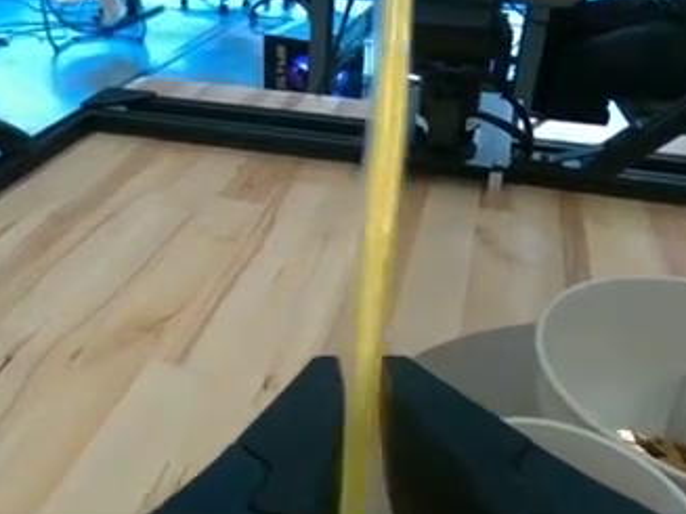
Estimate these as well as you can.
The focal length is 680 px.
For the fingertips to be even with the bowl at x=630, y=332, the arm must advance 22.1 centimetres.
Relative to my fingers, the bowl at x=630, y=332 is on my right.
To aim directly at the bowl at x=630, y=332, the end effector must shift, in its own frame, down.
